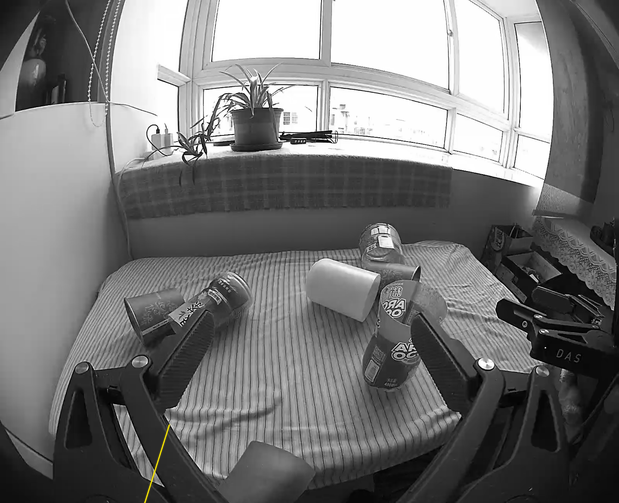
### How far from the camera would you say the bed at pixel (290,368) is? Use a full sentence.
The bed at pixel (290,368) has a depth from the camera of 26.4 cm.

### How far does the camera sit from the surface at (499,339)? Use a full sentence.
The depth at the surface at (499,339) is 27.6 cm.

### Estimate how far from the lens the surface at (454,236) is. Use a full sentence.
In this image, the depth of the surface at (454,236) is roughly 71.0 cm.

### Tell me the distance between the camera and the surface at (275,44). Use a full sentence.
The image puts the surface at (275,44) at a depth of 91.1 cm.

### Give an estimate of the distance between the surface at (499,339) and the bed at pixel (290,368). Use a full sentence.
A straight line from the surface at (499,339) to the bed at pixel (290,368) would be 33.2 cm long.

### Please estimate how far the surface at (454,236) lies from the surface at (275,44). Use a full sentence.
A straight line from the surface at (454,236) to the surface at (275,44) would be 124.6 cm long.

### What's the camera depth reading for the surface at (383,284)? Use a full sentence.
The surface at (383,284) has a depth from the camera of 35.5 cm.

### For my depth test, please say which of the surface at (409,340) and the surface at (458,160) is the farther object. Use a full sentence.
As for the surface at (409,340) and the surface at (458,160), the farther away is the surface at (458,160).

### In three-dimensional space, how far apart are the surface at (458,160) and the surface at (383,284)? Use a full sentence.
Measured in 3D, the distance from the surface at (458,160) to the surface at (383,284) is 146.0 cm.

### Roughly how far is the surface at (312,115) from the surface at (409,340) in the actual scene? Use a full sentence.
Going straight from the surface at (312,115) to the surface at (409,340) covers 127.0 cm.

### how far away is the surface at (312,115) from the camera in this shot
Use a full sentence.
Relative to the camera, the surface at (312,115) sits at a depth of 117.4 cm.

